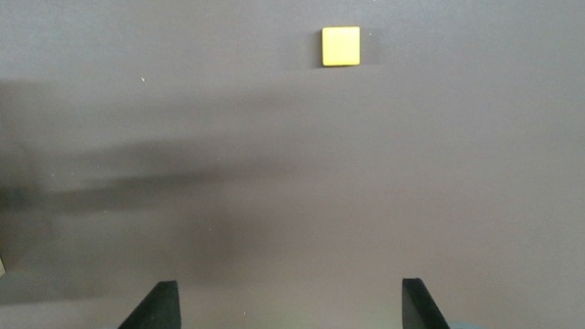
- Compute the lateral displacement of the block from the center of the fingertips.
a. left by 4.8 centimeters
b. right by 4.8 centimeters
- b.
- Find the gripper-frame vertical offset from the pointing axis to the block.
a. down by 15.5 centimeters
b. up by 15.5 centimeters
- b.
- How far ahead of your fingertips is the block, counting only the way the gripper faces?
a. 11.5 centimeters
b. 25.1 centimeters
c. 17.0 centimeters
d. 37.0 centimeters
- d.
